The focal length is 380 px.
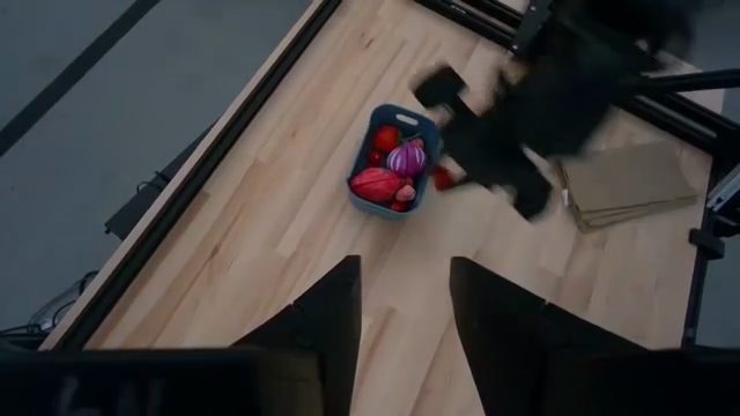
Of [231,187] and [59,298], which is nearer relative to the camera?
[231,187]

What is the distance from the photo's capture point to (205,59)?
155.3 cm

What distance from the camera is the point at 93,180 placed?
4.364 feet

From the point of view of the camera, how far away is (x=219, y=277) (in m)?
0.485

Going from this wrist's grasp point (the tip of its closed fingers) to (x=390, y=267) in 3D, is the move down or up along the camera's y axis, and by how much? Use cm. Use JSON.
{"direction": "down", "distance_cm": 5.9}

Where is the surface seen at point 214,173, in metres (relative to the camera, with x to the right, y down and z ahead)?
(-0.224, -0.054, 0.529)

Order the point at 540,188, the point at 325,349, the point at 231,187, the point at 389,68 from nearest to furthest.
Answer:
the point at 325,349, the point at 540,188, the point at 231,187, the point at 389,68

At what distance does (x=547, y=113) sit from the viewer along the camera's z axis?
27.7 centimetres

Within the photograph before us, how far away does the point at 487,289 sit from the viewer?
82mm

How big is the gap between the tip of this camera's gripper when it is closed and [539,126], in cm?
22.6

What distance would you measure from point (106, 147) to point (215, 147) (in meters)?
1.146

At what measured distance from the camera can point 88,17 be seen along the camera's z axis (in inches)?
60.79

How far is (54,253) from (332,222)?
1235mm

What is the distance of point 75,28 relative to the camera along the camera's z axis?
152.0cm

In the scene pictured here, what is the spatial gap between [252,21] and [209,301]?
1.549 meters

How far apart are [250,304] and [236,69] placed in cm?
135.5

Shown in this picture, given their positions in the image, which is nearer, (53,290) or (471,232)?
(471,232)

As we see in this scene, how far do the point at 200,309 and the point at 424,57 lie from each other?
53.4 centimetres

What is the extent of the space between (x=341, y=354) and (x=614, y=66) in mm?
278

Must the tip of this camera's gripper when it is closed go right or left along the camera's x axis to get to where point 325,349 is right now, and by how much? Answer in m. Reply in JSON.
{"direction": "left", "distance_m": 0.018}

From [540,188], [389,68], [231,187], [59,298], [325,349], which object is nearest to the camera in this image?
[325,349]

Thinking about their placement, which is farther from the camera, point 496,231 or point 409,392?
point 496,231

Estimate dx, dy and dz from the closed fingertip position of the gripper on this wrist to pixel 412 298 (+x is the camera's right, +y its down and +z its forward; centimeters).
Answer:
(4.4, 10.1, 40.6)

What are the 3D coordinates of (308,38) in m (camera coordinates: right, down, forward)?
(-0.107, -0.288, 0.620)

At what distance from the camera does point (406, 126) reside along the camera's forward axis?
55.9 centimetres

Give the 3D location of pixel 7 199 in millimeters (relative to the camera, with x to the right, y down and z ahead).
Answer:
(-1253, -43, 1272)

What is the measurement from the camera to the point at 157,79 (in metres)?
1.494
